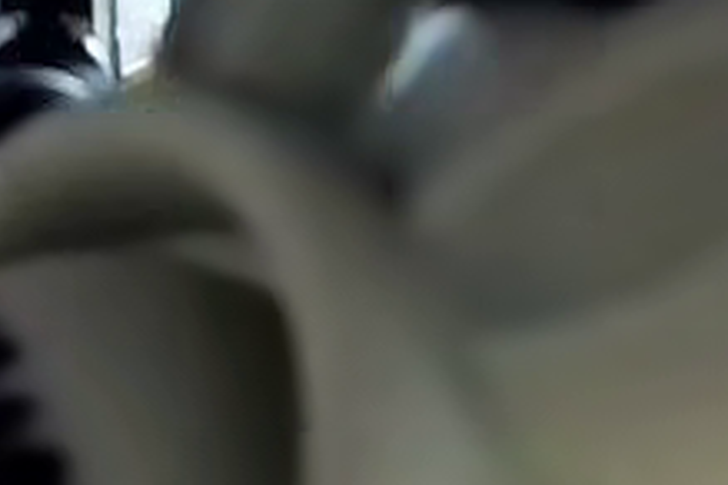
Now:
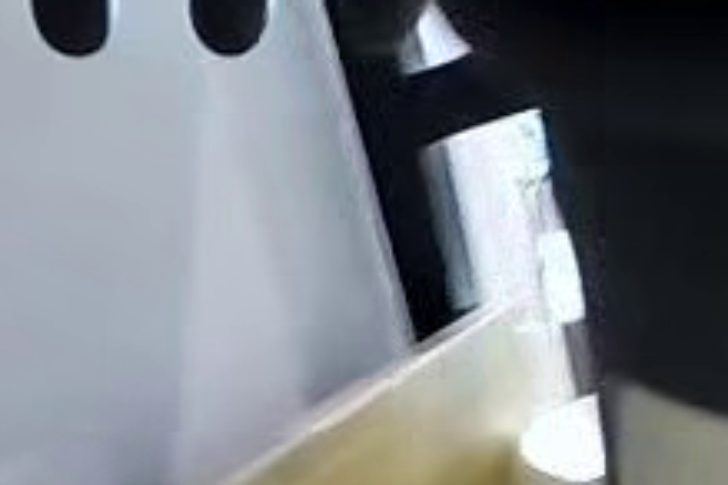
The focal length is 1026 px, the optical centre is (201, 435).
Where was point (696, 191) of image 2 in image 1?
on the gripper
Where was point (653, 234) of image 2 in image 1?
on the gripper
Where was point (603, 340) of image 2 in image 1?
on the gripper
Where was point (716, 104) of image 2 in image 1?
on the gripper
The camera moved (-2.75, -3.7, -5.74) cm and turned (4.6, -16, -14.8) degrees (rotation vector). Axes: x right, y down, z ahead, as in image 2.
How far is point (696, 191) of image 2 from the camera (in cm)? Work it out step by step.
Match in image 1: it moves with the camera, so can't triangulate
Depth by eye ≈ 6.6 cm
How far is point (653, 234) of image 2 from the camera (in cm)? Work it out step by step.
Match in image 1: it moves with the camera, so can't triangulate
Depth by eye ≈ 7.1 cm
